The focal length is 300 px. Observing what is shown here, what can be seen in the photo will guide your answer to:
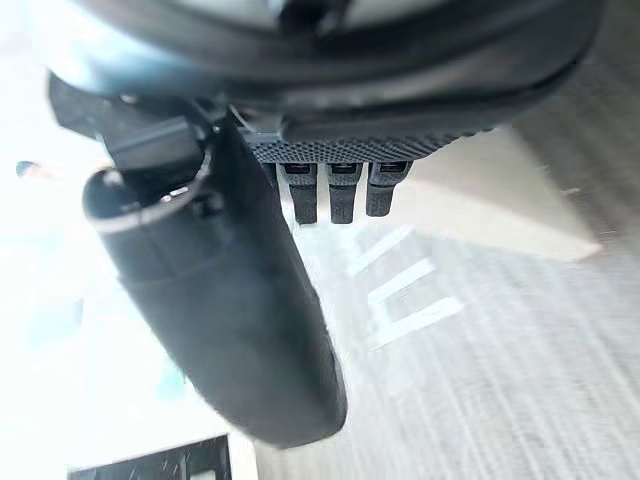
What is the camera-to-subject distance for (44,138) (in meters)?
0.12

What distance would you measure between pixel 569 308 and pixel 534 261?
0.10m

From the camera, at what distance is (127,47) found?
41 mm

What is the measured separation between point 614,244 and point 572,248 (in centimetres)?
14.6

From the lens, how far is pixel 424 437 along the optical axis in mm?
776

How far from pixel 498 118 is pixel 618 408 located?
0.69m

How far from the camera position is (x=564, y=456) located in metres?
0.53

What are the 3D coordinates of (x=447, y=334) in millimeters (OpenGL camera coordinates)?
(310, -228, -751)

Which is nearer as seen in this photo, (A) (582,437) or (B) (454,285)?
(A) (582,437)

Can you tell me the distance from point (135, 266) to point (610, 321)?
70.2 cm

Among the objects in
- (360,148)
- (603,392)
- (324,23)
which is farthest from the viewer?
(603,392)

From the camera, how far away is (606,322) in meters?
0.51

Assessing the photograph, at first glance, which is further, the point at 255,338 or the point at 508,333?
the point at 508,333

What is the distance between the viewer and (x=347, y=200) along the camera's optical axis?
13.9 cm

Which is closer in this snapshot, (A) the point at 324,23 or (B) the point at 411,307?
(A) the point at 324,23

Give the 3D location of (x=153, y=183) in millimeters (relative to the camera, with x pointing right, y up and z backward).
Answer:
(-28, 10, -49)

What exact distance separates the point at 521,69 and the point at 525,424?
766mm

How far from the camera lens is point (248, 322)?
0.175 ft

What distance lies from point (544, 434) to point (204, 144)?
2.558ft

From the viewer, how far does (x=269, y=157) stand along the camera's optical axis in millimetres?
84

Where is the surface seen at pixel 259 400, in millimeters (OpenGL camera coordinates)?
(-13, -32, -62)

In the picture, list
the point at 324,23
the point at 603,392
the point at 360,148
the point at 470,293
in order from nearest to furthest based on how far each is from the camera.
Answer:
1. the point at 324,23
2. the point at 360,148
3. the point at 603,392
4. the point at 470,293

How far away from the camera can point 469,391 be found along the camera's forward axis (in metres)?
0.69
